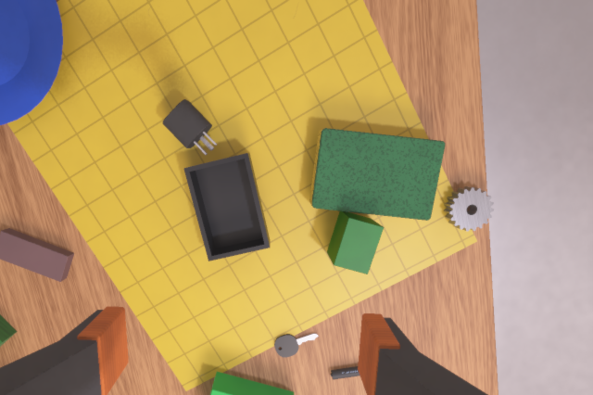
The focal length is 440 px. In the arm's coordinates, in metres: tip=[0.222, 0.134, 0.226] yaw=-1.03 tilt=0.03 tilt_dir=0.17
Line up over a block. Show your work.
Block: at (354, 242)
Going straight down, the gripper lands at: (260, 219)
Gap right in the picture: about 0.087 m
Gap up in the picture: about -0.017 m
Picture right, in the arm's axes = (cos(yaw), sin(yaw)) = (cos(-1.03), sin(-1.03)) = (0.515, -0.857)
Picture up, in the arm's axes = (-sin(yaw), cos(yaw)) = (0.857, 0.515)
Move = gap right * picture right + gap up * picture up = 0.087 * (0.515, -0.857) + (-0.017) * (0.857, 0.515) = (0.030, -0.083) m
Target = tip + move = (0.222, 0.134) + (0.030, -0.083) = (0.252, 0.051) m
Length of the move = sqrt(0.030^2 + (-0.083)^2) = 0.088 m
Already lined up (within 0.02 m)? 0.088 >= 0.02, so no
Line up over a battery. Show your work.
Battery: at (345, 373)
Going straight down, the gripper lands at: (260, 219)
Gap right in the picture: about 0.095 m
Gap up in the picture: about -0.172 m
Picture right, in the arm's axes = (cos(yaw), sin(yaw)) = (cos(-1.03), sin(-1.03)) = (0.515, -0.857)
Picture up, in the arm's axes = (-sin(yaw), cos(yaw)) = (0.857, 0.515)
Move = gap right * picture right + gap up * picture up = 0.095 * (0.515, -0.857) + (-0.172) * (0.857, 0.515) = (-0.098, -0.170) m
Target = tip + move = (0.222, 0.134) + (-0.098, -0.170) = (0.124, -0.036) m
Length of the move = sqrt((-0.098)^2 + (-0.170)^2) = 0.196 m
Already lined up (within 0.02 m)? 0.196 >= 0.02, so no
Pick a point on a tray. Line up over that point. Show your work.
Tray: at (228, 207)
Going straight down, the gripper lands at: (260, 219)
Gap right in the picture: about -0.034 m
Gap up in the picture: about 0.006 m
Picture right, in the arm's axes = (cos(yaw), sin(yaw)) = (cos(-1.03), sin(-1.03)) = (0.515, -0.857)
Picture up, in the arm's axes = (-sin(yaw), cos(yaw)) = (0.857, 0.515)
Move = gap right * picture right + gap up * picture up = -0.034 * (0.515, -0.857) + 0.006 * (0.857, 0.515) = (-0.012, 0.032) m
Target = tip + move = (0.222, 0.134) + (-0.012, 0.032) = (0.210, 0.166) m
Length of the move = sqrt((-0.012)^2 + 0.032^2) = 0.034 m
Already lined up (within 0.02 m)? 0.034 >= 0.02, so no
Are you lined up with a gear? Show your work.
Gear: at (474, 211)
Going straight down, the gripper lands at: (260, 219)
Gap right in the picture: about 0.211 m
Gap up in the picture: about 0.007 m
Picture right, in the arm's axes = (cos(yaw), sin(yaw)) = (cos(-1.03), sin(-1.03)) = (0.515, -0.857)
Picture up, in the arm's axes = (-sin(yaw), cos(yaw)) = (0.857, 0.515)
Move = gap right * picture right + gap up * picture up = 0.211 * (0.515, -0.857) + 0.007 * (0.857, 0.515) = (0.115, -0.177) m
Target = tip + move = (0.222, 0.134) + (0.115, -0.177) = (0.337, -0.043) m
Length of the move = sqrt(0.115^2 + (-0.177)^2) = 0.211 m
Lined up (within 0.02 m)? 0.211 >= 0.02, so no
